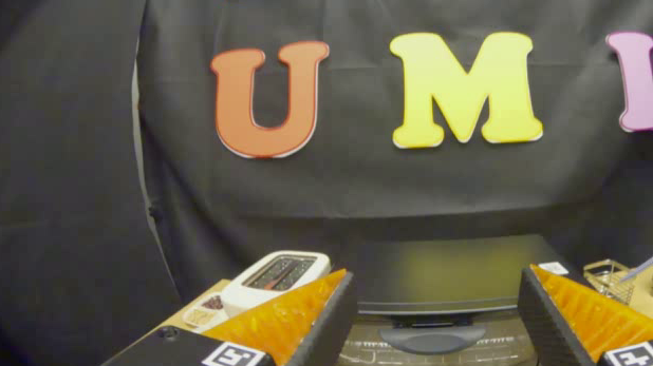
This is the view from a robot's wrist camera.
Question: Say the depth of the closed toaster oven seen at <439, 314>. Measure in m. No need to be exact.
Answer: 0.32 m, roughly.

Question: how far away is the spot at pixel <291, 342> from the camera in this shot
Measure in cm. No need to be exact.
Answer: The depth is 10 cm.

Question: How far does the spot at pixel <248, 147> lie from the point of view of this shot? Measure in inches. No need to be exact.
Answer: I'd estimate 33 in.

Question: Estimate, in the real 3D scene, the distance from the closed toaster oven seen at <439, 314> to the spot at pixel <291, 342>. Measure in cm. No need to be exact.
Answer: Roughly 27 cm in a straight line.

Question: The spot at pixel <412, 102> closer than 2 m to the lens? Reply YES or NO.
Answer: YES

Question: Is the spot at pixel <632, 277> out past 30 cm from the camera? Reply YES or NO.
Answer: YES

